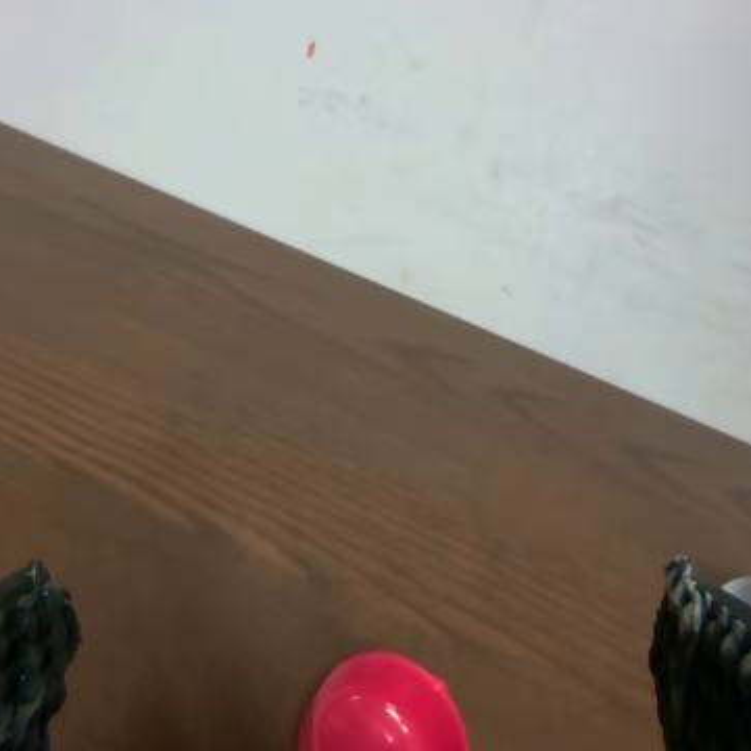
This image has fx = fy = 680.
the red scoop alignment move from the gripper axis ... Right by 0.5 centimeters, then down by 17.2 centimeters
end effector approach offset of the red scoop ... 11.6 centimeters
